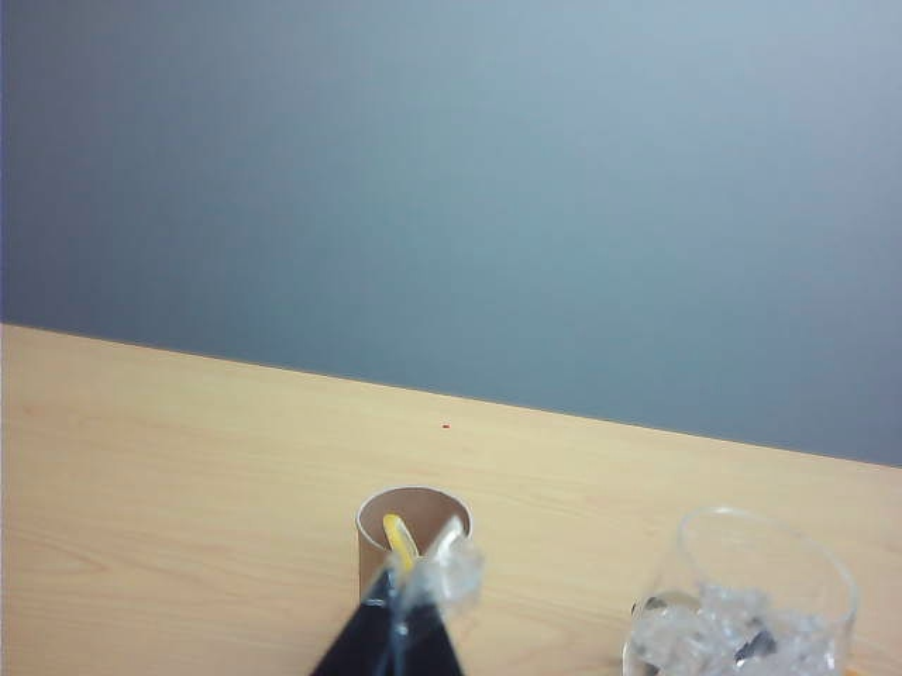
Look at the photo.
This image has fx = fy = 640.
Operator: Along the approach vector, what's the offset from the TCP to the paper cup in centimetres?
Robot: approximately 26.6 centimeters
